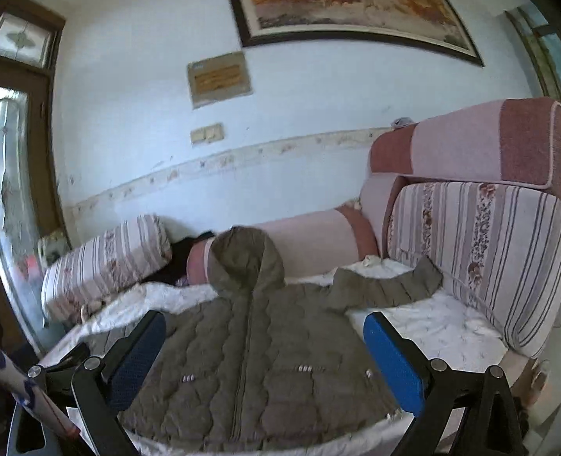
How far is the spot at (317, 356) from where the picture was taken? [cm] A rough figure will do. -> 45cm.
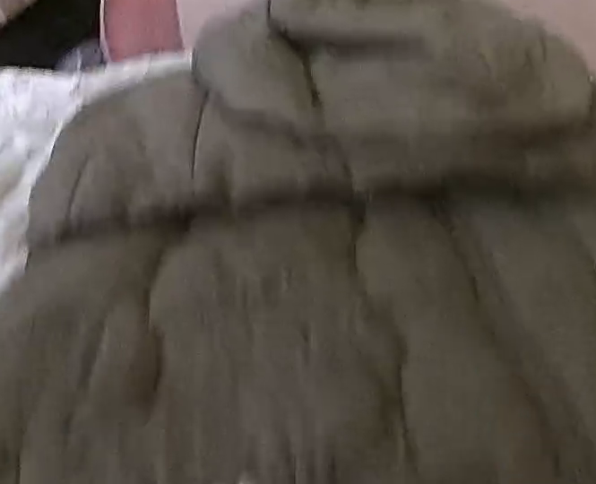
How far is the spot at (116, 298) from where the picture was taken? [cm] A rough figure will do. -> 25cm.
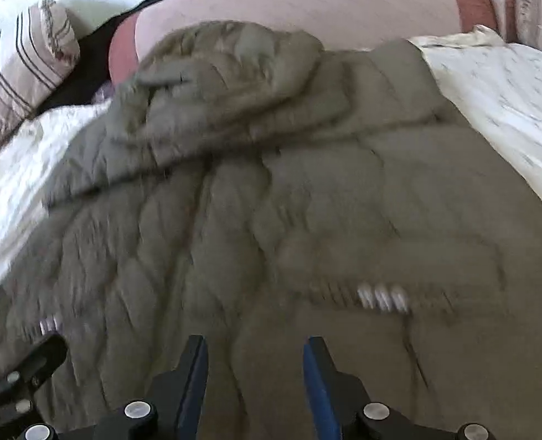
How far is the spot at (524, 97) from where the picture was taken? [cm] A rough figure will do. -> 33cm.
